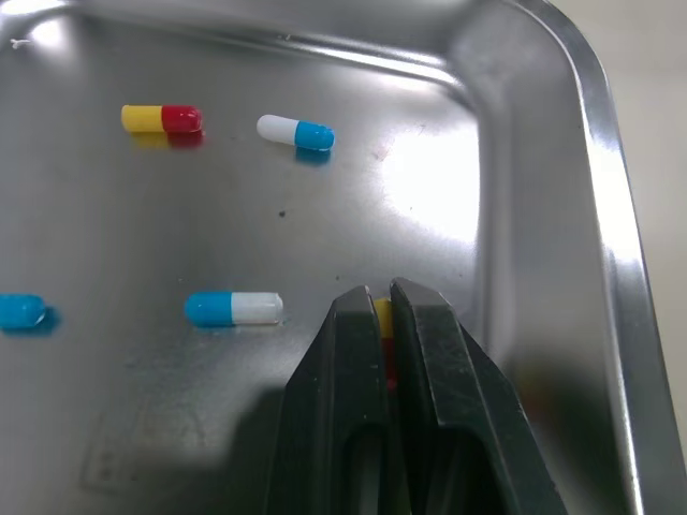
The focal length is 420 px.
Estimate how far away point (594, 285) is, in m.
0.090
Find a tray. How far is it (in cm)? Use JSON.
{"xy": [470, 181], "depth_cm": 12.5}
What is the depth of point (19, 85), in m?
0.126
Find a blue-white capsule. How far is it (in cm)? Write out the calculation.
Position in the image: (208, 308)
Edge pixels: (185, 309), (282, 309)
Size in the image = 282 − 185 = 97 px
Physical size ≈ 2.2 cm
Distance from the camera = focal length × physical size ÷ size in the image = 420 × 2.2 ÷ 97 = 9.5 cm
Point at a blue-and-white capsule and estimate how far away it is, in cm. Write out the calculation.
Position in the image: (306, 134)
Edge pixels: (256, 125), (333, 140)
Size in the image = √((333 − 256)² + (140 − 125)²) = 78 px
Physical size ≈ 2.3 cm
Distance from the camera = focal length × physical size ÷ size in the image = 420 × 2.3 ÷ 78 = 12.4 cm
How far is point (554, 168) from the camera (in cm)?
10.9
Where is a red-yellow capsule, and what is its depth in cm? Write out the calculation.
Position in the image: (140, 118)
Edge pixels: (121, 119), (201, 119)
Size in the image = 201 − 121 = 80 px
Physical size ≈ 2.2 cm
Distance from the camera = focal length × physical size ÷ size in the image = 420 × 2.2 ÷ 80 = 11.6 cm
